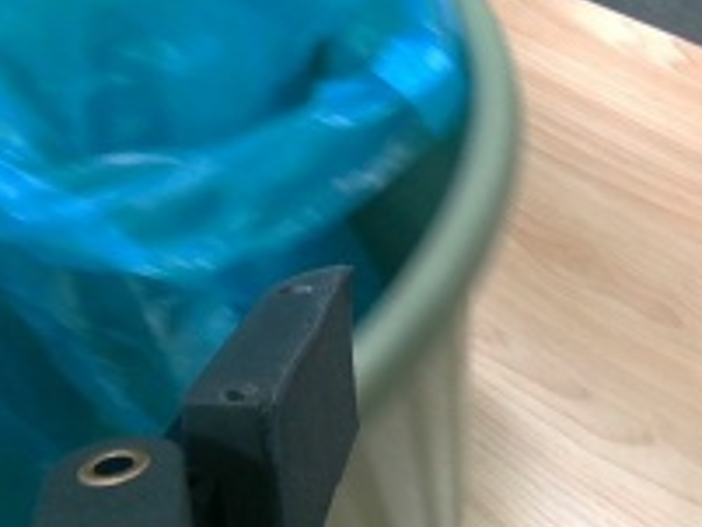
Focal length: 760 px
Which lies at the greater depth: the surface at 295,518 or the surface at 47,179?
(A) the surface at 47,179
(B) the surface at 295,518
(A) the surface at 47,179
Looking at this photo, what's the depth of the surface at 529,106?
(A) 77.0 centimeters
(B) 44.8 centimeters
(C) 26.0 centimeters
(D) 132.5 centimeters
(B) 44.8 centimeters
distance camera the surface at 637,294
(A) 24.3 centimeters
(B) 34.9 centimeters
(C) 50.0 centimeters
(B) 34.9 centimeters
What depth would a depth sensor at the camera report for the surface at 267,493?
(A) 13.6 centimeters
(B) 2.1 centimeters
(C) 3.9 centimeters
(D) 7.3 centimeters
(D) 7.3 centimeters
